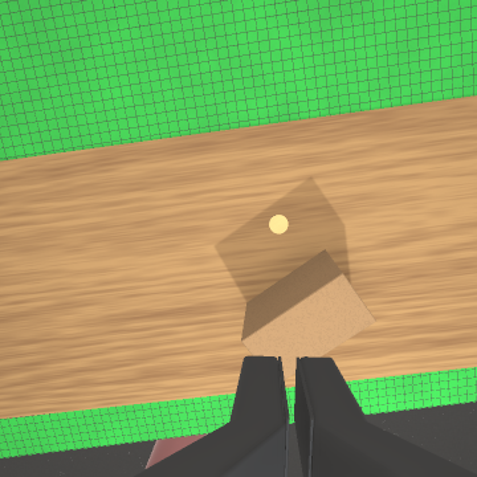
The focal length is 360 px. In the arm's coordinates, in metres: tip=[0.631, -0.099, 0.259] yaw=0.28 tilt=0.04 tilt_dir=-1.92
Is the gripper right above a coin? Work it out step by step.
Coin: at (278, 224)
Going straight down, the gripper lands at: (272, 228)
Error right in the image ≈ 0.007 m
Error up in the image ≈ 0.004 m
Image right, in the arm's axes = (cos(yaw), sin(yaw)) = (cos(0.28), sin(0.28)) = (0.961, 0.276)
Image up, in the arm's axes = (-sin(yaw), cos(yaw)) = (-0.276, 0.961)
Move = error right * image right + error up * image up = 0.007 * (0.961, 0.276) + 0.004 * (-0.276, 0.961) = (0.006, 0.006) m
Target = tip + move = (0.631, -0.099) + (0.006, 0.006) = (0.637, -0.093) m
Distance to move = sqrt(0.006^2 + 0.006^2) = 0.008 m
Lined up (within 0.02 m)? 0.008 < 0.02, so yes
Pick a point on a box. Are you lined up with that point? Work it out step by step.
Box: at (305, 314)
Going straight down, the gripper lands at: (272, 228)
Error right in the image ≈ 0.030 m
Error up in the image ≈ -0.060 m
Image right, in the arm's axes = (cos(yaw), sin(yaw)) = (cos(0.28), sin(0.28)) = (0.961, 0.276)
Image up, in the arm's axes = (-sin(yaw), cos(yaw)) = (-0.276, 0.961)
Move = error right * image right + error up * image up = 0.030 * (0.961, 0.276) + (-0.060) * (-0.276, 0.961) = (0.045, -0.049) m
Target = tip + move = (0.631, -0.099) + (0.045, -0.049) = (0.676, -0.148) m
Distance to move = sqrt(0.045^2 + (-0.049)^2) = 0.067 m
Lined up (within 0.02 m)? 0.067 >= 0.02, so no
